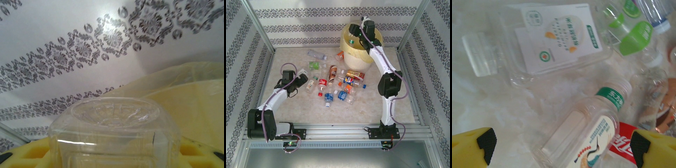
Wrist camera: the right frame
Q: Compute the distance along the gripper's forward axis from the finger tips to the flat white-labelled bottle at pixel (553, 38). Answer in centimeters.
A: 8.0
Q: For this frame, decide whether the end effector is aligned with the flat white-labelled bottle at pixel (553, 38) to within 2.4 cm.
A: No
